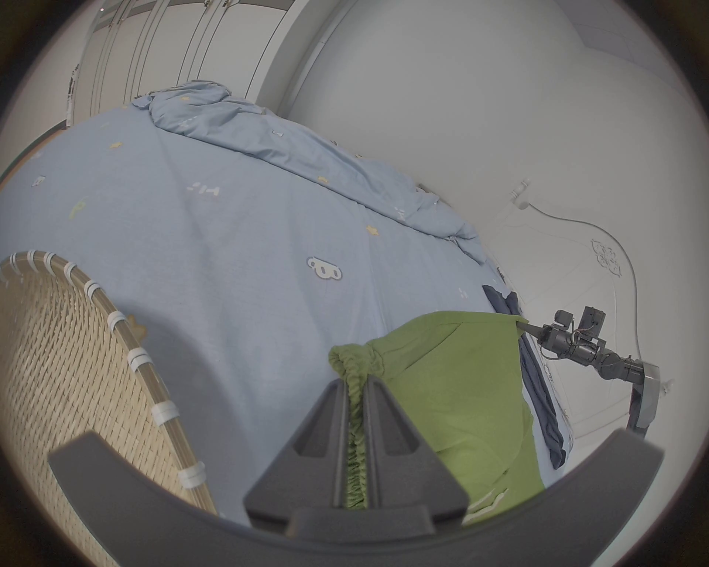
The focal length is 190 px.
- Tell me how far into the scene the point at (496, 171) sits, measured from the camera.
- 114.6 cm from the camera.
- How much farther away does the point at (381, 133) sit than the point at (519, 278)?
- Roughly 24.6 cm farther from the camera.
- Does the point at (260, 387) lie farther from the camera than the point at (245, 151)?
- No
